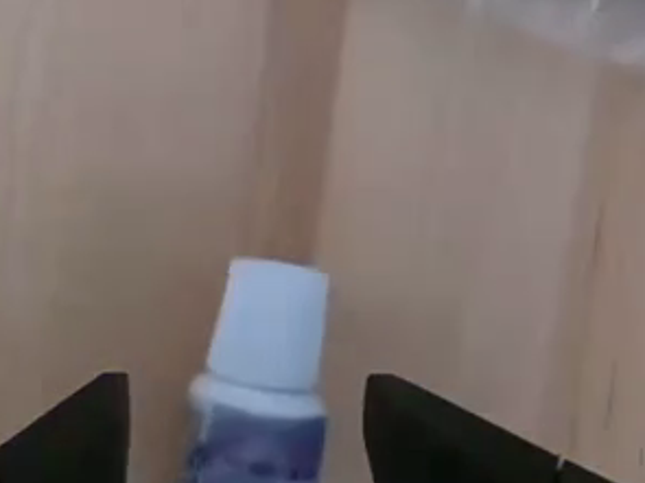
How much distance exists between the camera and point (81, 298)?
115 millimetres

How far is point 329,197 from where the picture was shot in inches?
4.97

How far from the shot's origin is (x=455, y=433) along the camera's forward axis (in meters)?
0.084

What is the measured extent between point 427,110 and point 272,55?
1.14 inches

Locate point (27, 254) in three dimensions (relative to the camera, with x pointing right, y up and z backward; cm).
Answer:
(-4.9, -0.2, -11.2)

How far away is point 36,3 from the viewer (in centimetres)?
11.2

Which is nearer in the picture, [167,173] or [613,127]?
[167,173]

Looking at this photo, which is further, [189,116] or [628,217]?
[628,217]

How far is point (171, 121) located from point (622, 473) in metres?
0.106

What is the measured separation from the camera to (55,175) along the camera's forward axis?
11.4 centimetres

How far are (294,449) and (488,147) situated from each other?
2.52 inches

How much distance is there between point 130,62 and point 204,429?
0.202 feet

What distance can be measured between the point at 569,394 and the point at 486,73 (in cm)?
6.0

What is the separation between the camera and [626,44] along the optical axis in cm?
14.0

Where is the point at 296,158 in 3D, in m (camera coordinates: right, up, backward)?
(-0.005, 0.014, -0.125)

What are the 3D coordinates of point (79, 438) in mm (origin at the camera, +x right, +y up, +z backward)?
(-28, -23, -77)

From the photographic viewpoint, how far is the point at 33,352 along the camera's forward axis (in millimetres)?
113

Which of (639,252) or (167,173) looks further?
(639,252)

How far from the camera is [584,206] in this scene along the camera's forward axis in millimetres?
139

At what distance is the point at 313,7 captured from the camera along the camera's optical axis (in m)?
0.125

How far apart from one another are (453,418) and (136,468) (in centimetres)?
5.8
